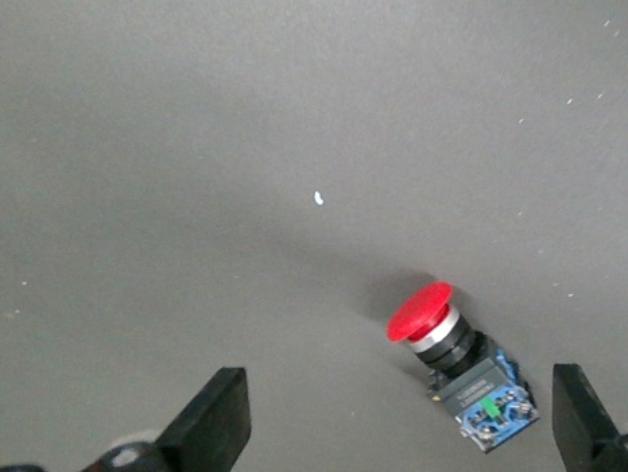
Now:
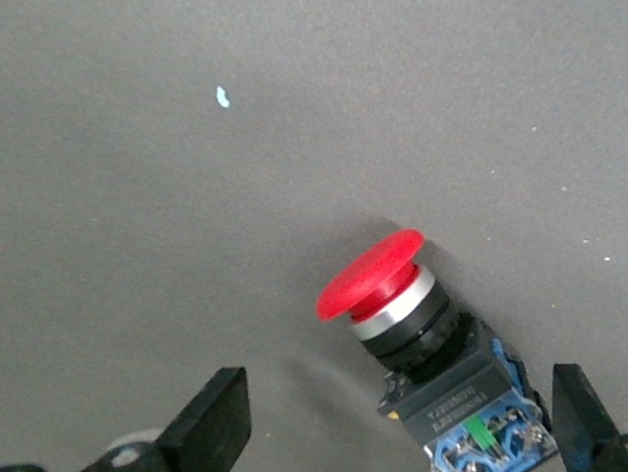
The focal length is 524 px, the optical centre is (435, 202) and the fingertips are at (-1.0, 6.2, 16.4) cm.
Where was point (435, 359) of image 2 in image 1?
[461, 363]
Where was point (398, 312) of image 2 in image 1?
[438, 335]
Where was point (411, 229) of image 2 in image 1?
[444, 282]
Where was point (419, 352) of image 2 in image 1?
[451, 359]
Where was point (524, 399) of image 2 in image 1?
[517, 386]
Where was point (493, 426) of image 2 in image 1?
[498, 404]
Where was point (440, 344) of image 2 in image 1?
[464, 354]
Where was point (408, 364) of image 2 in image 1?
[445, 367]
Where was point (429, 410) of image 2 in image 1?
[458, 394]
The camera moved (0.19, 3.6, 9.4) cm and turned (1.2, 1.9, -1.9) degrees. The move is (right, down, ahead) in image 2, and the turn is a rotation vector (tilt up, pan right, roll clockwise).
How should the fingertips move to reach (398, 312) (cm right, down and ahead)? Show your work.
In image 1: (438, 335)
Lens distortion: small
Corrected for the turn = (438, 335) rotated by (-1.2, -1.9, 1.9) degrees = (416, 347)
Shift in y = 347 - 312 = 35 px
Pixels from centre = 347 - 202 = 145 px
Depth = (focal length · move down - pixels from centre · move ahead) / shift = (524 · 3.6 - 145 · 9.4) / 35 = (1886.4 - 1363) / 35 = 523.4 / 35 = 15.0 cm
Right of the camera = (x - centre x) · depth / focal length = (398 - 435) · 15.0 / 524 = -1.1 cm
Down from the camera = (y - centre y) · depth / focal length = (312 - 202) · 15.0 / 524 = 3.1 cm
From the fingertips = (right, down, depth) - fingertips = (-1.1, 3.1, 15.0) - (-1.0, 6.2, 16.4) = (-0.1, -3.1, -1.4) cm
Is that point where the fingertips would close? no
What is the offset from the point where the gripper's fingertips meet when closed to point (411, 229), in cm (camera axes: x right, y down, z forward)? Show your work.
In image 1: (444, 282)
Lens distortion: small
Corrected for the turn = (444, 282) rotated by (-1.2, -1.9, 1.9) degrees = (424, 293)
Shift in y = 293 - 229 = 64 px
Pixels from centre = 293 - 202 = 91 px
Depth = (focal length · move down - pixels from centre · move ahead) / shift = (524 · 3.6 - 91 · 9.4) / 64 = (1886.4 - 855.4) / 64 = 1031 / 64 = 16.1 cm
Right of the camera = (x - centre x) · depth / focal length = (411 - 435) · 16.1 / 524 = -0.7 cm
Down from the camera = (y - centre y) · depth / focal length = (229 - 202) · 16.1 / 524 = 0.8 cm
From the fingertips = (right, down, depth) - fingertips = (-0.7, 0.8, 16.1) - (-1.0, 6.2, 16.4) = (0.3, -5.4, -0.3) cm
Is that point where the fingertips would close? no
